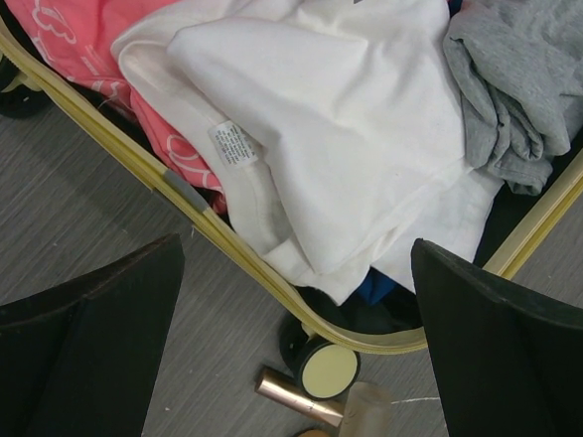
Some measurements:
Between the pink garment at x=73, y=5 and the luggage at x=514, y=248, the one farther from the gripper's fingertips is the pink garment.
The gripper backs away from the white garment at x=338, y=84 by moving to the left.
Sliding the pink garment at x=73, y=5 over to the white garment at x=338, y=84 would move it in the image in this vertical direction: down.
